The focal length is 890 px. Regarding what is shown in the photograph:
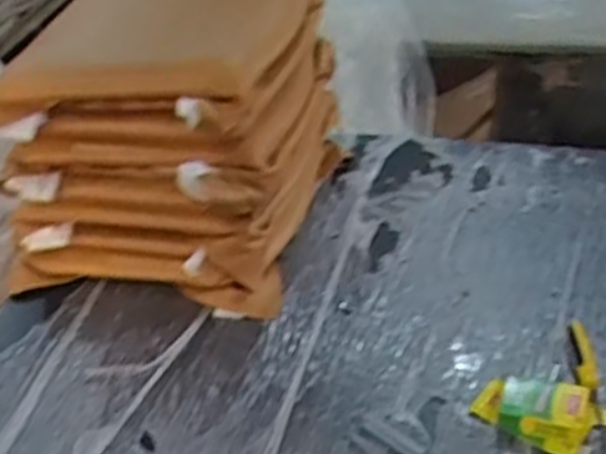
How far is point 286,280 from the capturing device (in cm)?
145.9

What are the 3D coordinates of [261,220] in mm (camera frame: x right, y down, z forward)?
(-67, -11, 1436)

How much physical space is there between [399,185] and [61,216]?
61.0 centimetres

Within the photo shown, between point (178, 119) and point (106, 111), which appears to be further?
point (106, 111)

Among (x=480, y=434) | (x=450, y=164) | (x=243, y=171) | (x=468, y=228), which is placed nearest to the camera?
(x=480, y=434)

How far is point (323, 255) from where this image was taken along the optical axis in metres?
1.527

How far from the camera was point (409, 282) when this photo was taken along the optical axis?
1439 millimetres

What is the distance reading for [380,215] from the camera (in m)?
1.596

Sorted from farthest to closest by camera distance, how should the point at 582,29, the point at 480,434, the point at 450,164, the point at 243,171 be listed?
the point at 582,29
the point at 450,164
the point at 243,171
the point at 480,434

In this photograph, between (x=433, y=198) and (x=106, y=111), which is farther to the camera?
(x=433, y=198)

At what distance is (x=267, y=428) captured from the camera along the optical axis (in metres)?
1.239

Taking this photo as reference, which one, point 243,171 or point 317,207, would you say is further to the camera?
point 317,207

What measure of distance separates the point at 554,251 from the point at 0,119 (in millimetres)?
910

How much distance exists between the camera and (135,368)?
134.9cm

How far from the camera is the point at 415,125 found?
2.557 m

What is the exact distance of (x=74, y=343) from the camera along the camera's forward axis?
4.608 feet

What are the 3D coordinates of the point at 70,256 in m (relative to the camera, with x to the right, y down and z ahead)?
(-0.392, 0.049, 1.515)

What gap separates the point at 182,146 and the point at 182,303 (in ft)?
0.995

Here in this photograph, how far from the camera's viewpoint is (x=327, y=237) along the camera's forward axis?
1.553 meters

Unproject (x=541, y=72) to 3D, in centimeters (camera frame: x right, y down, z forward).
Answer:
(73.2, -47.2, 269.7)

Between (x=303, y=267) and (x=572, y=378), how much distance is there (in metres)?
0.470

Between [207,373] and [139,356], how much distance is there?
0.108 meters

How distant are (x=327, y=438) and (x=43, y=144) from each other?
638mm
